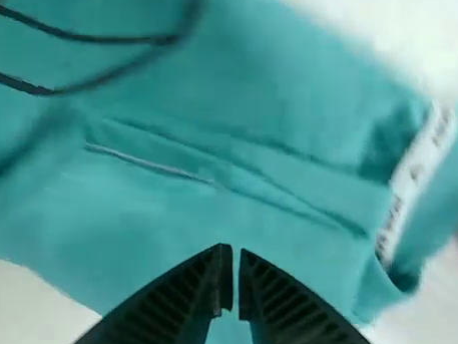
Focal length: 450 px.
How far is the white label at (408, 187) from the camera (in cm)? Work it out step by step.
True span ≈ 5.6 cm
Edges: (376, 253), (449, 107)
Span in the image = √((449 - 376)² + (253 - 107)²) = 163 px
Distance from the camera = focal length · true span / span in the image = 450 · 5.6 / 163 = 15.5 cm
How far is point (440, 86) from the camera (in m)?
0.159
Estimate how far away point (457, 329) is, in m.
0.186
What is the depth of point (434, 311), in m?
0.183
